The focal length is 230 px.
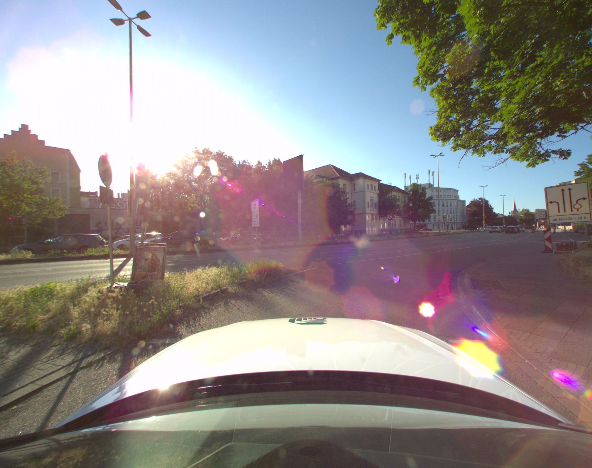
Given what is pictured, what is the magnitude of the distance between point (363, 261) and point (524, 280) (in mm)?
5680

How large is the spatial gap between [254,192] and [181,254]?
73.3 ft

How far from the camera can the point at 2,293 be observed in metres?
4.97

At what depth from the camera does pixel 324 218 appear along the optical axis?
1606 inches

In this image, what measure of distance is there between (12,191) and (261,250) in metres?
25.4

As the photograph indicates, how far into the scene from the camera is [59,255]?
12746mm

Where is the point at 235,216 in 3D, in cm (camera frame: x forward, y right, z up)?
(3644, -928, 265)

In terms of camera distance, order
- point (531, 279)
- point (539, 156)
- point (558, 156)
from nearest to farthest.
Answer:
point (531, 279)
point (558, 156)
point (539, 156)

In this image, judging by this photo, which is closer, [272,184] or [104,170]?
[104,170]

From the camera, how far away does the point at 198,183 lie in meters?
51.0

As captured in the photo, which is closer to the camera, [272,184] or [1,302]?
[1,302]

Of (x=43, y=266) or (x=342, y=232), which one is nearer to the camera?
(x=43, y=266)

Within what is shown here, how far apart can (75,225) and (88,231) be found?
4682mm

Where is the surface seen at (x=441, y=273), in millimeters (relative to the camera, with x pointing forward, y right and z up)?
(7915, 5065, -1351)

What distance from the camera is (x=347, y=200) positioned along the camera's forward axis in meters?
52.9

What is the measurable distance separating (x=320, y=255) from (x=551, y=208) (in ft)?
41.6

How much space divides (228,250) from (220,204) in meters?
31.0

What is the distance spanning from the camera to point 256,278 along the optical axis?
22.3 feet

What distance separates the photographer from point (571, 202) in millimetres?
11325

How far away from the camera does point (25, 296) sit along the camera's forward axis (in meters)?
4.71

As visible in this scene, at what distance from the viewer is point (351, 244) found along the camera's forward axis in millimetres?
20411

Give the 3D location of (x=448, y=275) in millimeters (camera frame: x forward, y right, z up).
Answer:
(7580, 5103, -1372)

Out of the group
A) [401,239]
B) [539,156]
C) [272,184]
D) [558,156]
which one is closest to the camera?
[558,156]
